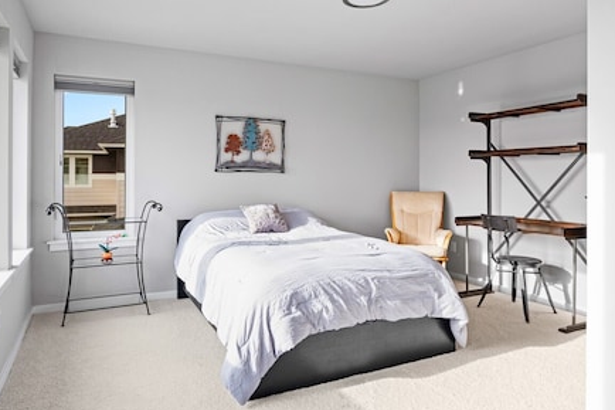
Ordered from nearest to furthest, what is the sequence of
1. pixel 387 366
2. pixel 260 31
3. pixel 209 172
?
pixel 387 366 < pixel 260 31 < pixel 209 172

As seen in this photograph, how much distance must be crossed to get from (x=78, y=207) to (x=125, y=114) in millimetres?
1015

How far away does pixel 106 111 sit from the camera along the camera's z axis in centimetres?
396

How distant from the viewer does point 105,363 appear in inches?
107

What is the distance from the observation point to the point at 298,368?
2.47 metres

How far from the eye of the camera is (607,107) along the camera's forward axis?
128cm

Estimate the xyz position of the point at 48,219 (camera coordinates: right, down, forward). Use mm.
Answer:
(-2357, 128, 3669)

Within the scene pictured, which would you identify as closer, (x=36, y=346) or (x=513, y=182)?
(x=36, y=346)

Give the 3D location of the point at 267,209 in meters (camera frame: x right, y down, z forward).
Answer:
(-0.41, 0.03, 4.10)

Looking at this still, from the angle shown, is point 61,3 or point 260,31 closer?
point 61,3

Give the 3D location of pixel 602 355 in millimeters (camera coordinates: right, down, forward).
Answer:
(860, 436, 1350)

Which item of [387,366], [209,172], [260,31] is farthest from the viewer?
[209,172]

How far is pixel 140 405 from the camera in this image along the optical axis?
2.27 metres

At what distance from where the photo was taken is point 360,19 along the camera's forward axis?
11.3 feet

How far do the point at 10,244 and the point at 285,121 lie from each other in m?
3.01

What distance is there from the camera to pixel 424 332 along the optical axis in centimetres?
294

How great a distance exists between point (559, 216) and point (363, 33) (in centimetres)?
252

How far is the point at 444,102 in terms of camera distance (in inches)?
210

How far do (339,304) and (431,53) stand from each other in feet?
10.1

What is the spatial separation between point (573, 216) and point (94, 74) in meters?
4.63

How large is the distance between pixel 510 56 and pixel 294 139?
2443 millimetres

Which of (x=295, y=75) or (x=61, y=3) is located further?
(x=295, y=75)

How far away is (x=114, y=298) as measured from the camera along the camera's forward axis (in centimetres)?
396
